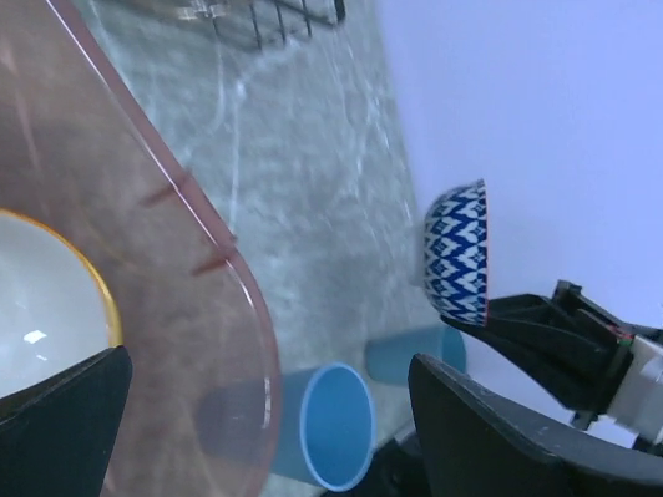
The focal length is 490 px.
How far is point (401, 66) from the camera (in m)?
0.813
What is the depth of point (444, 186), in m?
0.807
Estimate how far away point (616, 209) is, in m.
0.664
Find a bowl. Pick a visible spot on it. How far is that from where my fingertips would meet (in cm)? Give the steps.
Where the fingertips would meet: at (266, 360), depth ≈ 14.9 cm
Bowl: at (455, 223), depth ≈ 35.6 cm
Ahead = object depth − fingertip depth = 35.6 − 14.9 = 20.7 cm
Right of the fingertips ≈ 13.0 cm
Down from the fingertips ≈ -7.5 cm
Distance = √(ahead² + right² + down²) = √(20.7² + 13.0² + (-7.5)²) = 25.6 cm
